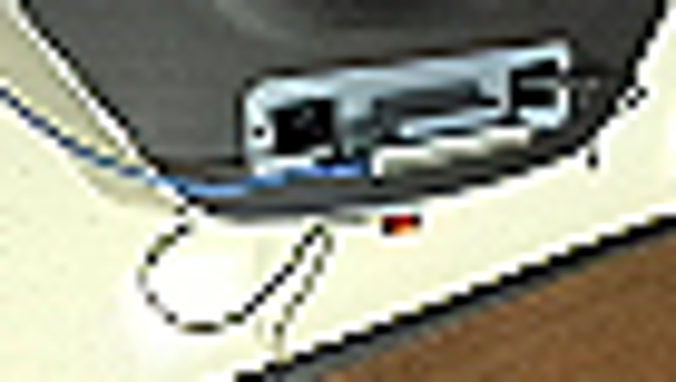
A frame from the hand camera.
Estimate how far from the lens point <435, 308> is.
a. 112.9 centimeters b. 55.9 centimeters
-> a. 112.9 centimeters
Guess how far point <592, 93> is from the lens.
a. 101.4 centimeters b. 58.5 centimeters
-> b. 58.5 centimeters
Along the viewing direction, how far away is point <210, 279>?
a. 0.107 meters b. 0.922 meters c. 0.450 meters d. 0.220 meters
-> b. 0.922 meters
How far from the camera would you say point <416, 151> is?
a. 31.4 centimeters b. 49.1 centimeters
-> b. 49.1 centimeters
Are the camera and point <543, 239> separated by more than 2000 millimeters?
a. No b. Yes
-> a. No
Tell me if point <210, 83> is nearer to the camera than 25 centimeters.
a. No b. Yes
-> a. No
